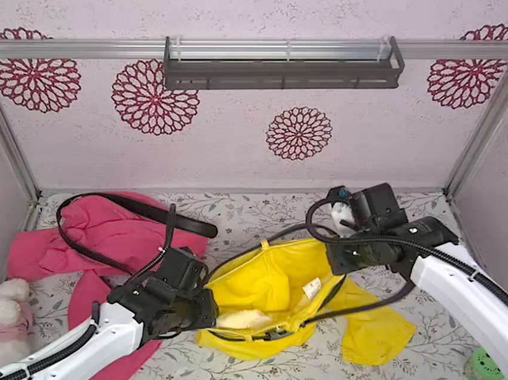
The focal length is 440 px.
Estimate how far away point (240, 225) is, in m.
1.17
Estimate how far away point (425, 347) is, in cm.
95.0
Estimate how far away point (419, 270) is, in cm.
56.3
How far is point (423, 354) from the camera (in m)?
0.93
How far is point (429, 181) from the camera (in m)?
1.26
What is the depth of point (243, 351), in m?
0.90
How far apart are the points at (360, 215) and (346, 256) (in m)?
0.11
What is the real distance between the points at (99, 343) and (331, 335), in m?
0.59
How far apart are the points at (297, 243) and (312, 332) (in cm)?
25.9
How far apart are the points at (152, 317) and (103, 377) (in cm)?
37.4
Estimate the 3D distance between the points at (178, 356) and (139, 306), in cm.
37.0
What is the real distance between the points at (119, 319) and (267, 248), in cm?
32.3
